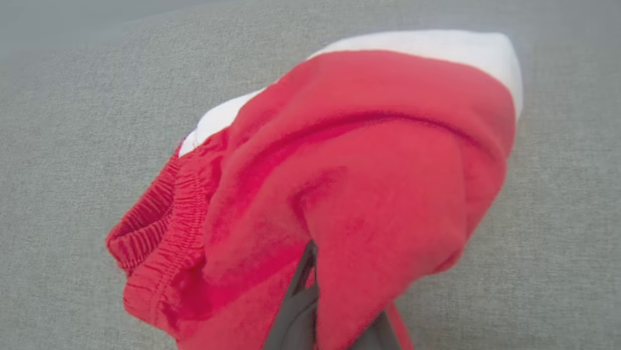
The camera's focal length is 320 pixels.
What distance separates point <135, 0> from the camera? I need it in m. Answer: 0.596
What's nearer the camera in this picture, point <91, 301> or point <26, 100>? Answer: point <91, 301>
In the actual world, point <565, 135> is how far from point <91, 301>? I need it in m. Answer: 0.298
